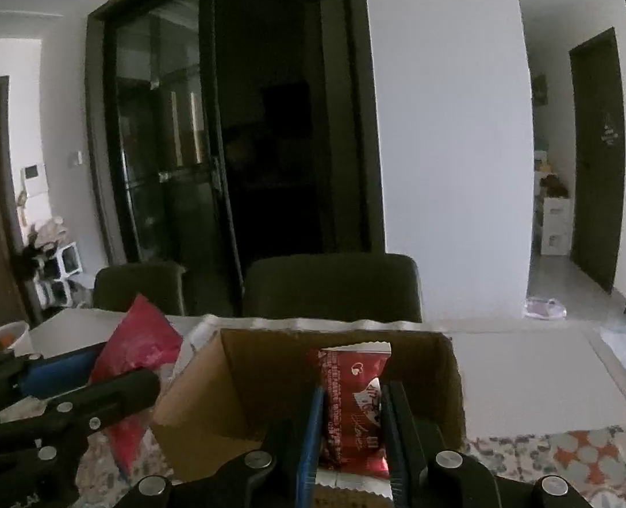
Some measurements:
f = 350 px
As for the small red snack packet at 353,390 and the point at 570,296, the farther away is the point at 570,296.
In camera coordinates, the point at 233,240 has a depth of 172 cm.
Measured from the camera, the open box at 238,390 is 38 cm away.
Out of the point at 600,114 and the point at 298,480, closest to the camera is the point at 298,480.
Of the point at 500,62 and the point at 558,114, the one nearer the lens is the point at 500,62.
Along the camera's viewing axis, the point at 457,131 is 119 cm out.
The distance from the small red snack packet at 353,390 to the open box at 238,390 is 30 cm.
